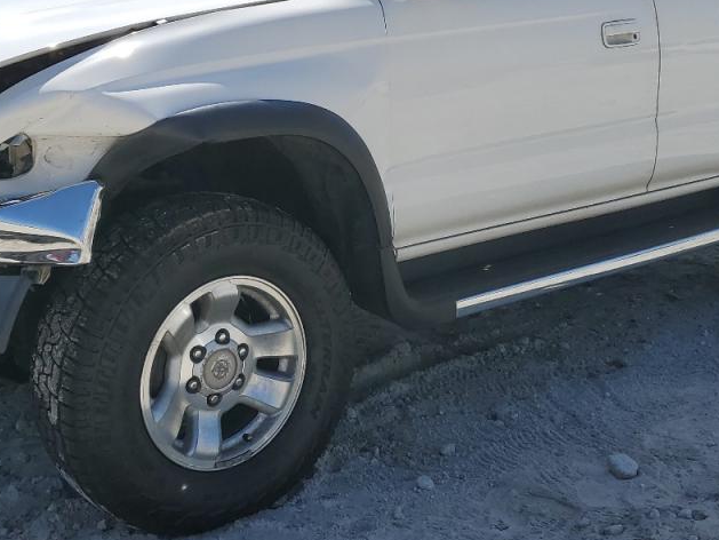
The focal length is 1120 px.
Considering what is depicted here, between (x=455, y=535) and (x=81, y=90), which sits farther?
(x=455, y=535)

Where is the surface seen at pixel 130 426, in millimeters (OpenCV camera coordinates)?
(-617, 418, 3030)

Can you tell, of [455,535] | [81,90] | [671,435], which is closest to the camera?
[81,90]

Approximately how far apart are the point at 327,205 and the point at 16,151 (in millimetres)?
1012

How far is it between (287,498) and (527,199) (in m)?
1.32

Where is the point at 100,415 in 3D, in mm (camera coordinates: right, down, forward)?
(-687, 384, 2969)

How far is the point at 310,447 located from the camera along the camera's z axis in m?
3.47

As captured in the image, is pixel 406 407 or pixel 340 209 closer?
pixel 340 209

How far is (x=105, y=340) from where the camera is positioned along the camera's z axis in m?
2.95

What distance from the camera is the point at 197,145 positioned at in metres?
3.02

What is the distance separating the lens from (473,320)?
5040 millimetres

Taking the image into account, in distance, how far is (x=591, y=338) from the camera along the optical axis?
191 inches

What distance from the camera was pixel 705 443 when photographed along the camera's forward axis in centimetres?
389

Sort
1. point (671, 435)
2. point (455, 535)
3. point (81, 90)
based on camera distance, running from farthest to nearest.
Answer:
point (671, 435)
point (455, 535)
point (81, 90)

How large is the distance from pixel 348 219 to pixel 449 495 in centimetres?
92

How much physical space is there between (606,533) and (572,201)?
50.2 inches

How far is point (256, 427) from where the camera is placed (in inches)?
133

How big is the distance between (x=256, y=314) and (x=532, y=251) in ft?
3.85

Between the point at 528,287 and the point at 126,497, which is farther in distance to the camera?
the point at 528,287

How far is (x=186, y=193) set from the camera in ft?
10.5

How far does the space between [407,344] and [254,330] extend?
153cm

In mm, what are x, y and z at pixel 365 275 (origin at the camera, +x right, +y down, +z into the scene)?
(17, 14, 3562)

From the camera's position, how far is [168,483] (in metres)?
3.15
